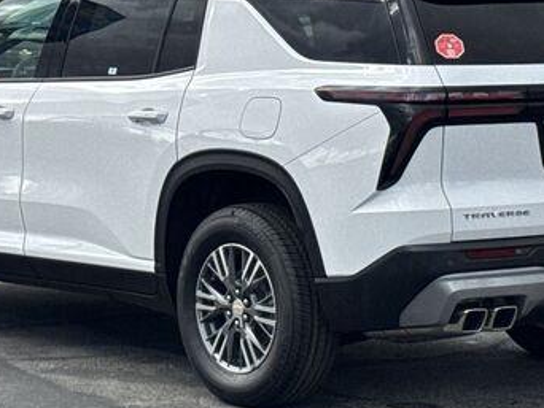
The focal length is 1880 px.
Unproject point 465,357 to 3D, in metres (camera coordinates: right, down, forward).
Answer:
(0.88, 0.70, 8.55)

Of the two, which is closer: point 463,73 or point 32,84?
point 463,73

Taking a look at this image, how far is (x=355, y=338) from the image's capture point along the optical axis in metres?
7.50

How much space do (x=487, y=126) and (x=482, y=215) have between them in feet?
1.07

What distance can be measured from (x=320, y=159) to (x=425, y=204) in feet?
1.45

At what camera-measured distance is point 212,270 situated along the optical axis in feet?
24.5

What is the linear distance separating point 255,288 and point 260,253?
0.18 metres

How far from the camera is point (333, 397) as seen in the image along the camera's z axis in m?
7.67

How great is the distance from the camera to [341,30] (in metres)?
7.09

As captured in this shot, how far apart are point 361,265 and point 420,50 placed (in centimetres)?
81

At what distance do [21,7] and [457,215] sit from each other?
9.12 ft

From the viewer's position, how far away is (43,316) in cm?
975

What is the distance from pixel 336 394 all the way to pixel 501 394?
68 centimetres

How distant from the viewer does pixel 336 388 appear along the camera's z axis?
7.86 m

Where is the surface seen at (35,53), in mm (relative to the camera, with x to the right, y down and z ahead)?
(-1068, -683, 8489)

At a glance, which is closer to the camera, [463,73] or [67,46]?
[463,73]

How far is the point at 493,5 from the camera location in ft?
23.4

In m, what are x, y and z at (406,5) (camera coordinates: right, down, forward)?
(0.50, -0.73, 6.94)

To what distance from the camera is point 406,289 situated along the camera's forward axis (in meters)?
6.77

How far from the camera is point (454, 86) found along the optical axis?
22.2ft
